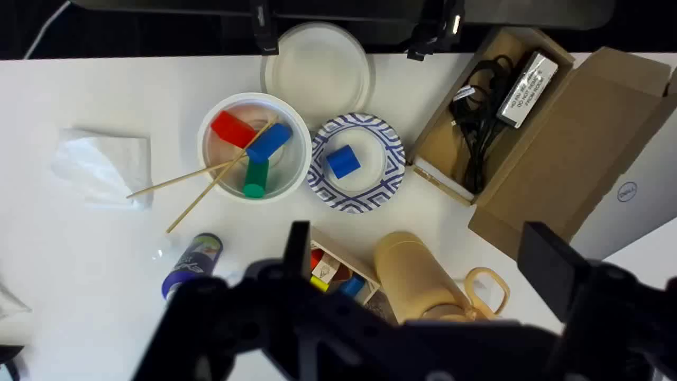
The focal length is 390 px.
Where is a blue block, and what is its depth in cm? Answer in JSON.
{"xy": [341, 159], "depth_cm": 58.3}
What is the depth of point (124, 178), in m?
0.55
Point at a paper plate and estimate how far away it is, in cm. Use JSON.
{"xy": [358, 192], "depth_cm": 61.8}
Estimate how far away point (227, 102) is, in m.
0.51
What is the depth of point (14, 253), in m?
0.59
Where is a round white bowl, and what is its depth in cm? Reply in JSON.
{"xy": [255, 107], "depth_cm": 54.9}
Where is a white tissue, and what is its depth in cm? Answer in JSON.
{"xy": [99, 163], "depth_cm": 54.7}
